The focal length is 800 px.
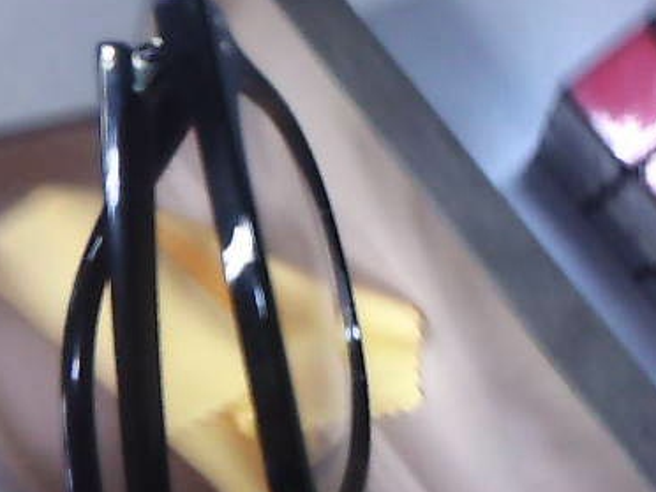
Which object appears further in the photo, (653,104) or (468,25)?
(468,25)

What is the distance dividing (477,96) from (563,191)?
0.101 feet

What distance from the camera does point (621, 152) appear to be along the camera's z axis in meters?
0.127

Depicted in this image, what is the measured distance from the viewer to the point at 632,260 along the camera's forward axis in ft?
0.555

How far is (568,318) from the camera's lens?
12.5 centimetres

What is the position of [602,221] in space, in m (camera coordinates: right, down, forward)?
(0.060, -0.005, 0.170)

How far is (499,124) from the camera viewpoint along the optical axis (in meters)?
0.188

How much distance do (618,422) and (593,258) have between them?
2.64 inches

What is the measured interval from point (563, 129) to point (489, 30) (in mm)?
54

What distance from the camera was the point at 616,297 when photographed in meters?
0.179

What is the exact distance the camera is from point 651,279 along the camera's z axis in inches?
6.53

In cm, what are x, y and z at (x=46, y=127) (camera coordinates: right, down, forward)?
(-6.8, -2.9, 20.6)

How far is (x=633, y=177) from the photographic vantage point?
0.420 ft

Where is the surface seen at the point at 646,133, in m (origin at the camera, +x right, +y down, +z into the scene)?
(0.052, -0.019, 0.127)

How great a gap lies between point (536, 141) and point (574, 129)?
0.158 feet

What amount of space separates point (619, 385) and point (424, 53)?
101 mm

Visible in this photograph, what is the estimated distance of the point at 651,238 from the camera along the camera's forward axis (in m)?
0.145

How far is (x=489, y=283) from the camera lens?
0.420 feet

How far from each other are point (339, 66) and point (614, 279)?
85mm
